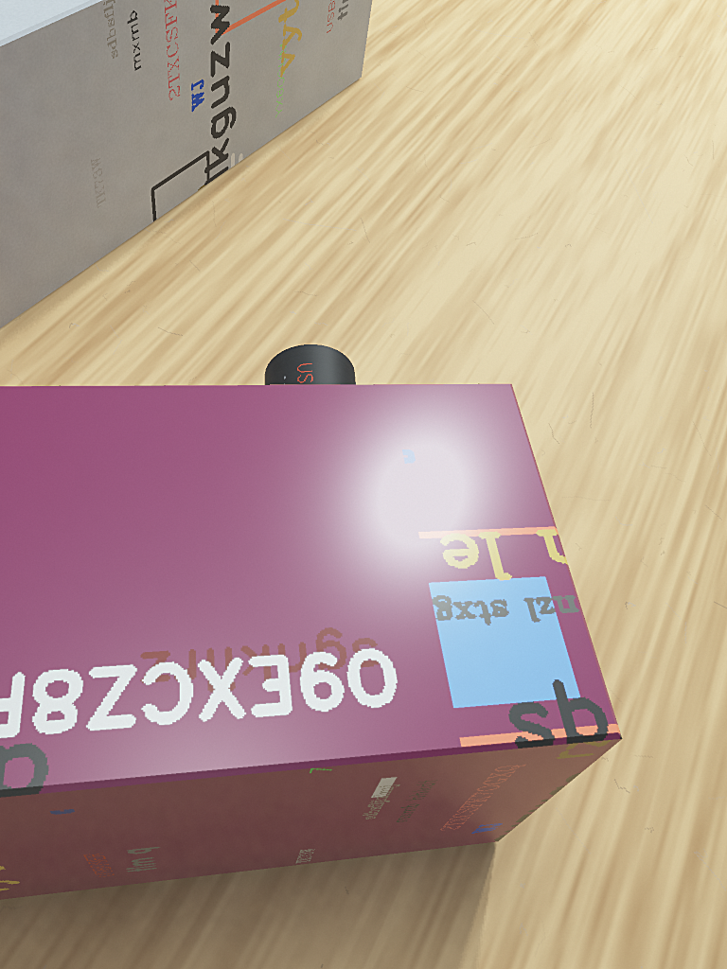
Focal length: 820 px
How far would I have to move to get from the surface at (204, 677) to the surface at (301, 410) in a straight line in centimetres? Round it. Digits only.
5
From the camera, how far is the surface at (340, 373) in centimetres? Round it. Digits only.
23
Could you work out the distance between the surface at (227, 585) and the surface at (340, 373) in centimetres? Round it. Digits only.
11
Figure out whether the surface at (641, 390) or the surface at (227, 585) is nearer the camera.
surface at (227, 585)
